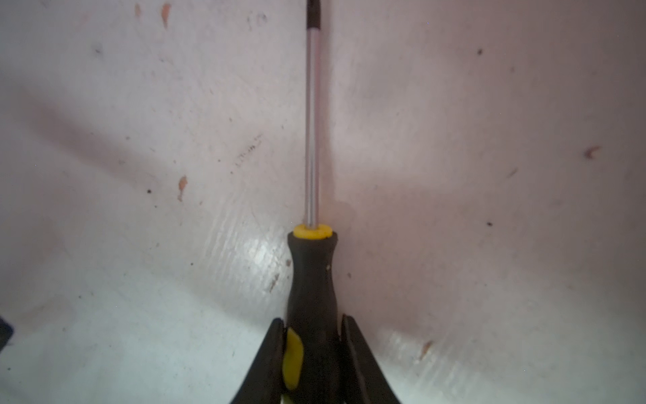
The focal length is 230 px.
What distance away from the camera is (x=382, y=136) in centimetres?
8.3

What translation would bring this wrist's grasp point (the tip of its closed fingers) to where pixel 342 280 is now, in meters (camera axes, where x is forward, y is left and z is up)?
(0.001, -0.014, 0.019)

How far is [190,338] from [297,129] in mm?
107

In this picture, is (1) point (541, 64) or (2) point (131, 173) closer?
(1) point (541, 64)

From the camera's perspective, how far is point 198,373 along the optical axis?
0.115m

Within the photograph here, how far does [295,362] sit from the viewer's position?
7.8 cm

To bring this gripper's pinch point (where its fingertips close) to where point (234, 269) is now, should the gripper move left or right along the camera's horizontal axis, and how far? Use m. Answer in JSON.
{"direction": "left", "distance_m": 0.033}

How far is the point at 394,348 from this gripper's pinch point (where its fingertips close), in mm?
38

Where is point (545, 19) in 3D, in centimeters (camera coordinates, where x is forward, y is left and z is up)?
(7.1, -7.4, 5.3)

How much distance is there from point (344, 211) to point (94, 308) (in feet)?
0.458

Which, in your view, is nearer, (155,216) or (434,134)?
(434,134)

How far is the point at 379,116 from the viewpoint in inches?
3.24

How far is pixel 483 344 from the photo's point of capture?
0.089 m

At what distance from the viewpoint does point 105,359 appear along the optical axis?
124 millimetres

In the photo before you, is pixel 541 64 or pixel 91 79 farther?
pixel 91 79

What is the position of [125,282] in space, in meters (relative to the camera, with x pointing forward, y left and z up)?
(0.112, 0.092, -0.038)

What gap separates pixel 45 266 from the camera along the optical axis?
119 millimetres

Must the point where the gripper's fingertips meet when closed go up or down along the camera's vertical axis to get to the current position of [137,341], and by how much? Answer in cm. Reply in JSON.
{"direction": "down", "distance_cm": 1.8}

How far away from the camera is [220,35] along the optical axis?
0.283 ft

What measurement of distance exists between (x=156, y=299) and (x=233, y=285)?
0.042m

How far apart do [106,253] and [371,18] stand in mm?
151

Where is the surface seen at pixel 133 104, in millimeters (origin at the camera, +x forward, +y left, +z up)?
(96, 75, 39)

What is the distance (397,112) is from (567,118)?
0.054 metres

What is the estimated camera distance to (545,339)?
0.085m

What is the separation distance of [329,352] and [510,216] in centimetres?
7.9
